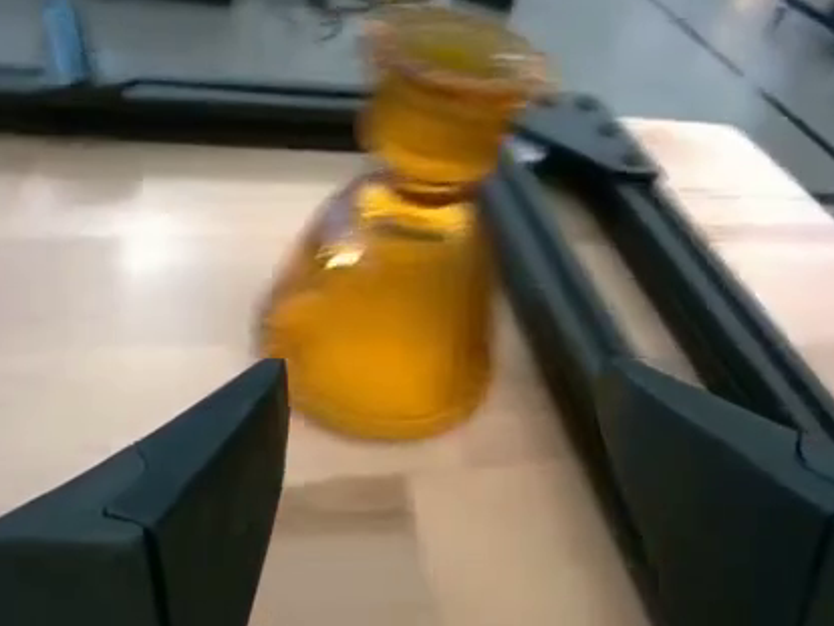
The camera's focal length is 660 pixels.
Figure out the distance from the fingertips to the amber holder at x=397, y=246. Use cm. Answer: About 5.1 cm
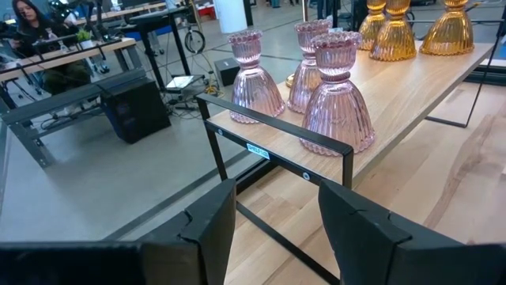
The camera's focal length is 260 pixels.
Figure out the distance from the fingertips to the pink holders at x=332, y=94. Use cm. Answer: About 14.6 cm
